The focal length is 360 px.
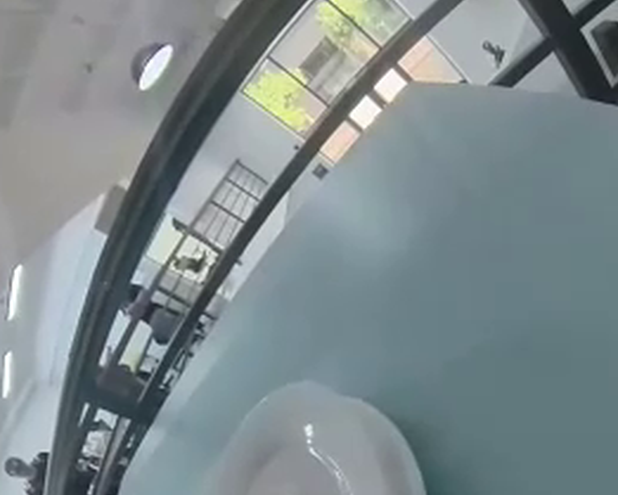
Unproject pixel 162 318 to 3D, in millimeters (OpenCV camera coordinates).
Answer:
(-1588, 695, 3792)

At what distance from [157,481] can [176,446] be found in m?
0.087

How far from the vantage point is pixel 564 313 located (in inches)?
4.47

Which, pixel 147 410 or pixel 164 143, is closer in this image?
pixel 164 143

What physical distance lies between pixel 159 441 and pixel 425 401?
0.659m

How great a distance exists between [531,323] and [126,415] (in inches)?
47.54

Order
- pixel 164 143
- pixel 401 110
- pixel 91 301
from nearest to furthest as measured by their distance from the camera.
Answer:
pixel 401 110 < pixel 164 143 < pixel 91 301

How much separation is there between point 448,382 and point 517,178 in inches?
4.98

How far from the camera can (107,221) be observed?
17.862 ft

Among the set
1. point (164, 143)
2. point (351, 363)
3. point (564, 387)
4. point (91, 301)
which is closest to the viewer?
point (564, 387)

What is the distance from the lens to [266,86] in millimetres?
6833

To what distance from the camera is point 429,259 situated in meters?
0.215

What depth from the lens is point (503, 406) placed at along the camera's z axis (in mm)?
111

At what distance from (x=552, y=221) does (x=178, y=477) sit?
1.664 feet

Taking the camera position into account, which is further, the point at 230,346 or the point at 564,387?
the point at 230,346

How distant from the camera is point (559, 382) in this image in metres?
0.098

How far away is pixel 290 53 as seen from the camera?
6466 millimetres

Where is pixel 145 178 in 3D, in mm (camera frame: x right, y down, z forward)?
(-307, -137, 694)

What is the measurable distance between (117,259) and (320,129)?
49.0 centimetres

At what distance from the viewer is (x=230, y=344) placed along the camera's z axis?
19.72 inches

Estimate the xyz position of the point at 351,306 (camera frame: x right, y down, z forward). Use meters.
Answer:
(0.031, 0.043, 0.264)

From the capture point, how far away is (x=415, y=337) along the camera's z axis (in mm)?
181
